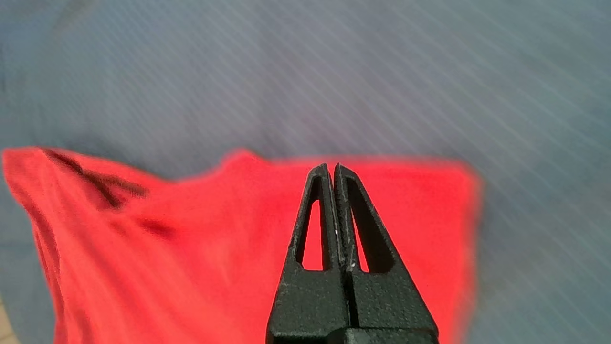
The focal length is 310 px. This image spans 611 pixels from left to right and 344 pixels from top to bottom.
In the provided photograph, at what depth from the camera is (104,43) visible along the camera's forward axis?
0.20 m

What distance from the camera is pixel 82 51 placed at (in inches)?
8.41

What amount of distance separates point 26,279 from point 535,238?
1.589 feet

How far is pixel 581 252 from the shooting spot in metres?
0.12

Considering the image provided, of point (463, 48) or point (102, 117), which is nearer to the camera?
point (463, 48)

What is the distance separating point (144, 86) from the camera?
19.6cm

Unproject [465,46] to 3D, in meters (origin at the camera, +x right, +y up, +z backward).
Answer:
(0.068, 0.054, -0.130)

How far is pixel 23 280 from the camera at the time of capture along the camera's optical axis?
0.36 meters

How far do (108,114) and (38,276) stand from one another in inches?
9.96

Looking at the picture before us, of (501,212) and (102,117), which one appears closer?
(501,212)

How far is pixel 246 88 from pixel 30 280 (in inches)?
14.68

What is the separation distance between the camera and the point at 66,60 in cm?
22.4

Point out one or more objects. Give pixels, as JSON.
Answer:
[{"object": "shirt", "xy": [190, 239]}]

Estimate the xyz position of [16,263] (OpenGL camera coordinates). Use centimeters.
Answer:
(-33.8, -10.5, -35.7)

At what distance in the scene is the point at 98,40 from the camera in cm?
20.6

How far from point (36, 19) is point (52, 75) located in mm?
41

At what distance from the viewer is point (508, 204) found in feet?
0.43
